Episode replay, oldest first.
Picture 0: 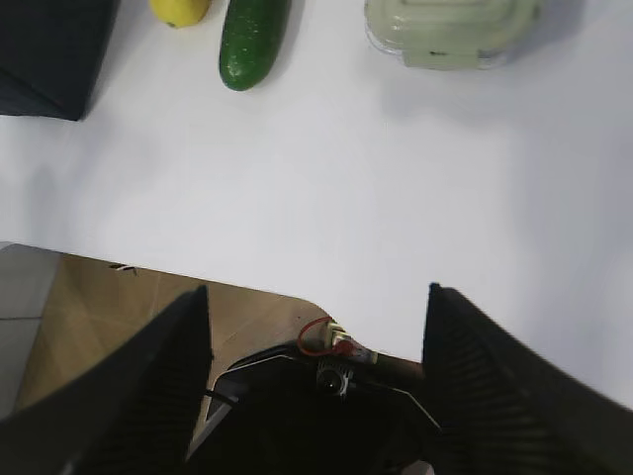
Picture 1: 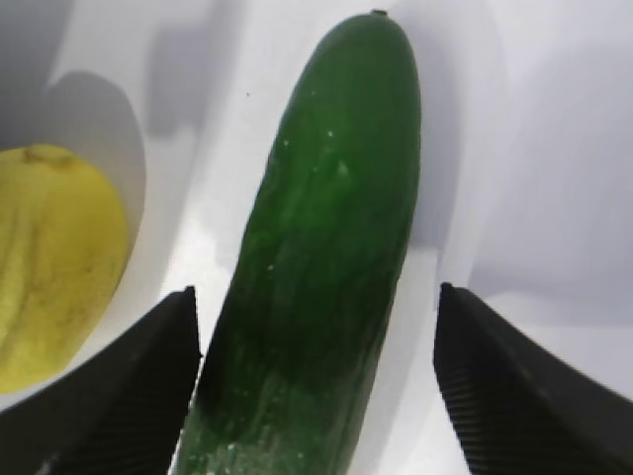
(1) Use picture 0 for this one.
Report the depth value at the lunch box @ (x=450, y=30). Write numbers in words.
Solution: twenty-nine centimetres
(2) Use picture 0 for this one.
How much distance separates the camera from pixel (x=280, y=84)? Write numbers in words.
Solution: thirty-eight centimetres
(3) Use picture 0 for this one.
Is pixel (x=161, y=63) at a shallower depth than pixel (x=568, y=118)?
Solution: no
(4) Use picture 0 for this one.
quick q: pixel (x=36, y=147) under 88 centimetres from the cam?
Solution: yes
